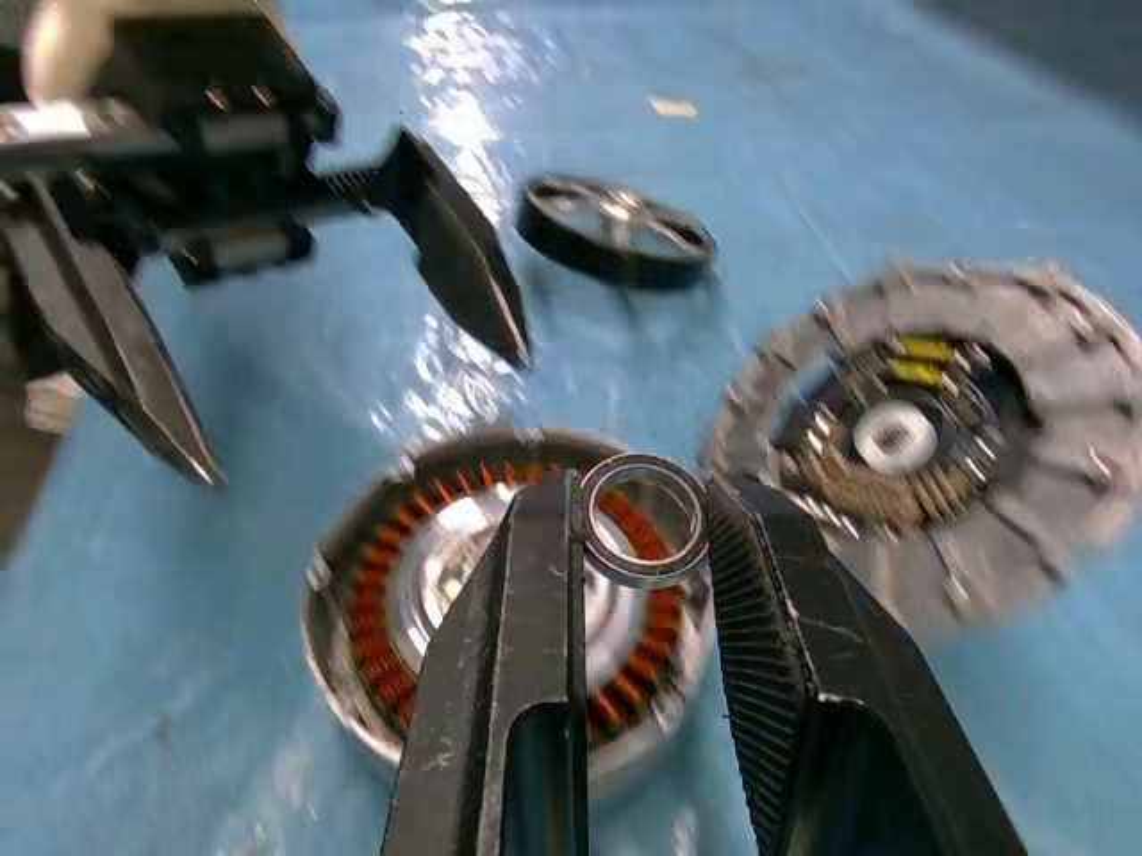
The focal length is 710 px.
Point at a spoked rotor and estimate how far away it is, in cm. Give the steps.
Pixel: (618, 230)
Opposite edges: (522, 197), (705, 272)
Size in the image = sqrt((705 - 522)^2 + (272 - 197)^2) = 198 px
Actual size ≈ 8.3 cm
Depth = focal length * actual size / size in the image = 710 * 8.3 / 198 = 29.8 cm
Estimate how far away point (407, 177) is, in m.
0.188
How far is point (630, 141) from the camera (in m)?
0.436
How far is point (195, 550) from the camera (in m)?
0.215
